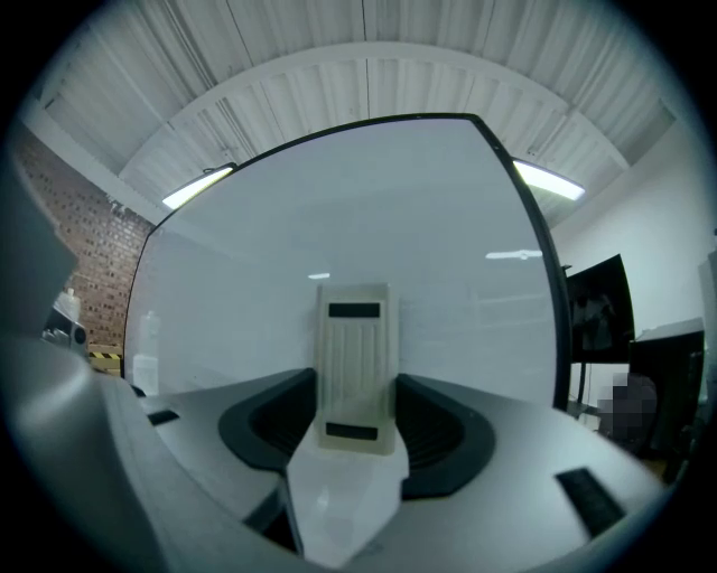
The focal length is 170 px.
**How far off is pixel (354, 420) from whoever took this picture? Tell me briefly.**
3.4 inches or so.

**Find an eraser. Give the pixel, then the depth in inches.**
(356, 330), 3.8 inches

